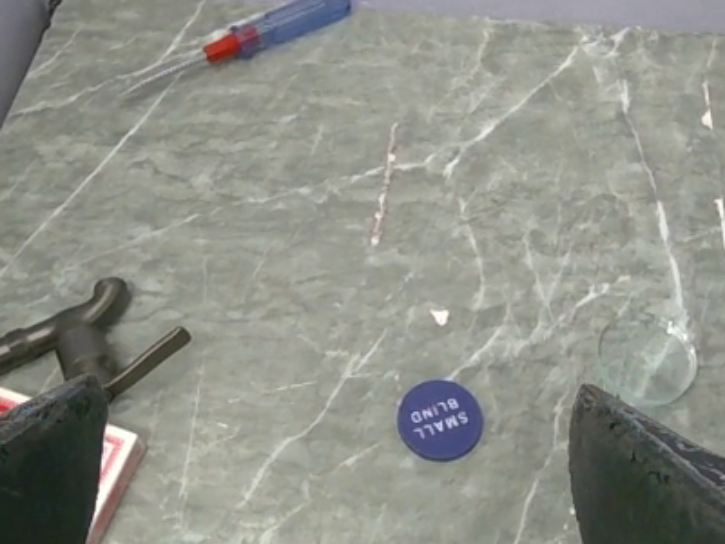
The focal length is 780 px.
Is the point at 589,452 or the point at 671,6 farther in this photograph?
the point at 671,6

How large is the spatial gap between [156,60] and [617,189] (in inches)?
13.83

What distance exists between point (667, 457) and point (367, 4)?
22.77 inches

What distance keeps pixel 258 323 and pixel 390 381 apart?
3.51 inches

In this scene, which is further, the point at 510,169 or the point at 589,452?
the point at 510,169

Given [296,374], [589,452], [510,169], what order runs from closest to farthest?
[589,452] < [296,374] < [510,169]

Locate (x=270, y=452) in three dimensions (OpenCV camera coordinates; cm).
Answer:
(-5.1, 10.1, 43.4)

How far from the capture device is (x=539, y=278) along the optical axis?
491mm

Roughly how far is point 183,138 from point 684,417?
376mm

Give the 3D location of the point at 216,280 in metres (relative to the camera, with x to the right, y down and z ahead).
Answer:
(-0.092, 0.006, 0.495)

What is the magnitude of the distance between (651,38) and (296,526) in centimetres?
44.7

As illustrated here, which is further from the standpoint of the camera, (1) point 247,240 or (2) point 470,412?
(1) point 247,240

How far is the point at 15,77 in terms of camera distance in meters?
0.63

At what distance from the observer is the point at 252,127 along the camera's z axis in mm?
563

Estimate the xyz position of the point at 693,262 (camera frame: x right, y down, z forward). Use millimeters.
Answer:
(210, -6, 495)

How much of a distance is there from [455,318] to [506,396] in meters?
0.06

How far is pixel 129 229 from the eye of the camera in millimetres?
517

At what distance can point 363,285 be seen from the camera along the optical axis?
0.49 m

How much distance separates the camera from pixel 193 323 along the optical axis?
480mm

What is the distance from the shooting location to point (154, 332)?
18.75 inches

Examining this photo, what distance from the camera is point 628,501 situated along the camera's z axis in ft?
0.37

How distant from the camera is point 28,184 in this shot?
1.773 feet

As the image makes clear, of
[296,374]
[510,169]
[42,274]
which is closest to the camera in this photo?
[296,374]
